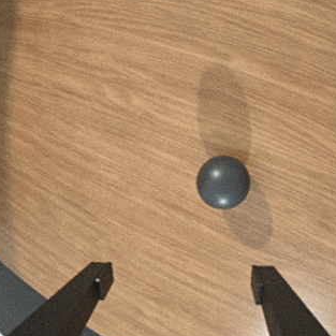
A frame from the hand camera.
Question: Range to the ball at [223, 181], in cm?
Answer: 32.8 cm.

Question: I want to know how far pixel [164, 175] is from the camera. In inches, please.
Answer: 17.1 in.

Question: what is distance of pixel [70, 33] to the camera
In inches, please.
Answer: 17.0 in.

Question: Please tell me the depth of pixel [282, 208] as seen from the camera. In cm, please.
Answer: 37.1 cm.

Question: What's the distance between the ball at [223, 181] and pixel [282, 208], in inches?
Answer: 4.2 in.

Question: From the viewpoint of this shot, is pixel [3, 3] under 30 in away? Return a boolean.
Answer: True

